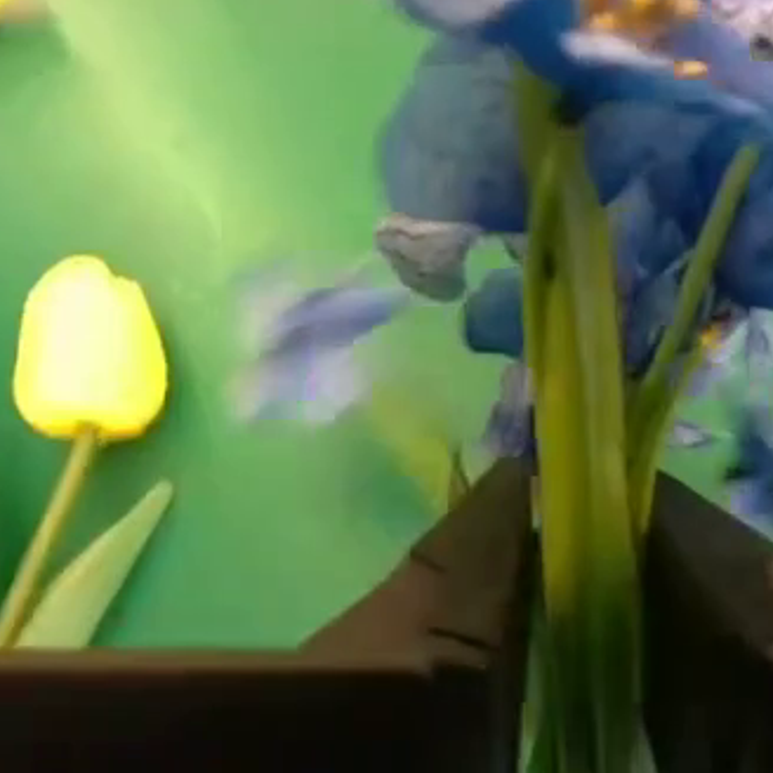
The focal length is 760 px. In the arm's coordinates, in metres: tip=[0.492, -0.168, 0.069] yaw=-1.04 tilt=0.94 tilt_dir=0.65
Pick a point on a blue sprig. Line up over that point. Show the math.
Blue sprig: pixel (677, 140)
Where the gripper would land: (554, 496)
Error right in the picture ≈ 0.019 m
Error up in the picture ≈ 0.029 m
Picture right, in the arm's axes = (cos(yaw), sin(yaw)) = (cos(-1.04), sin(-1.04)) = (0.506, -0.862)
Picture up, in the arm's axes = (-sin(yaw), cos(yaw)) = (0.862, 0.506)
Move = error right × picture right + error up × picture up = 0.019 × (0.506, -0.862) + 0.029 × (0.862, 0.506) = (0.035, -0.002) m
Goal = tip + move = (0.492, -0.168) + (0.035, -0.002) = (0.527, -0.170) m
Length of the move = √(0.035² + (-0.002)²) = 0.035 m
Lined up already (within 0.02 m)? 0.035 ≥ 0.02, so no
